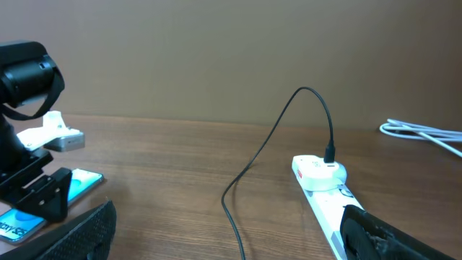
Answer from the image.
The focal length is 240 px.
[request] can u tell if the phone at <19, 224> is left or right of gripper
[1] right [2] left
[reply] 2
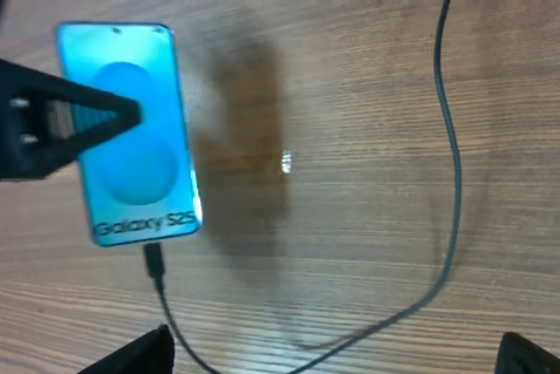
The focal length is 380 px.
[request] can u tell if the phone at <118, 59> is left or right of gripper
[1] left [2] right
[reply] 1
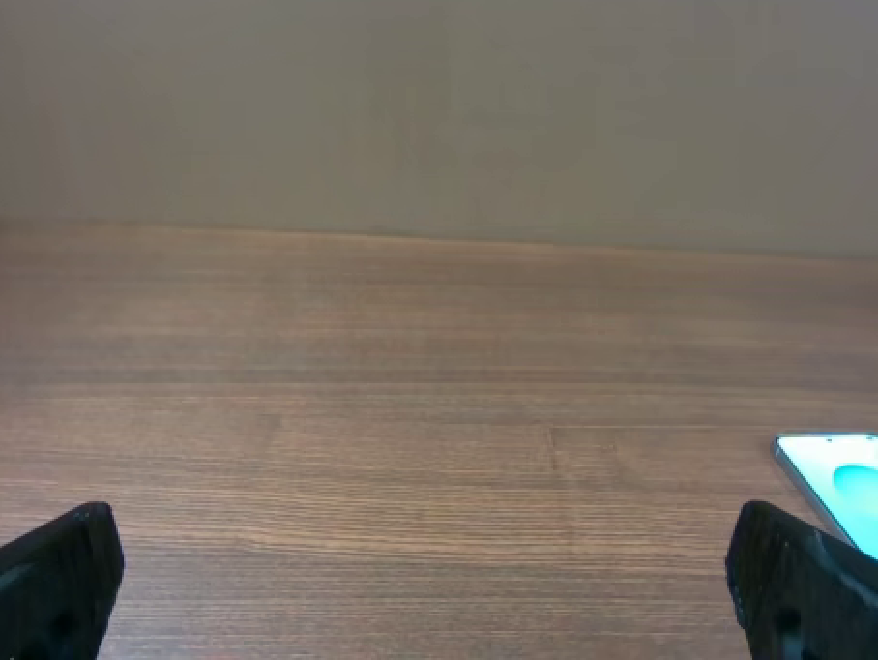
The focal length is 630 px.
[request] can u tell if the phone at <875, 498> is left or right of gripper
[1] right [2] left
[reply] 1
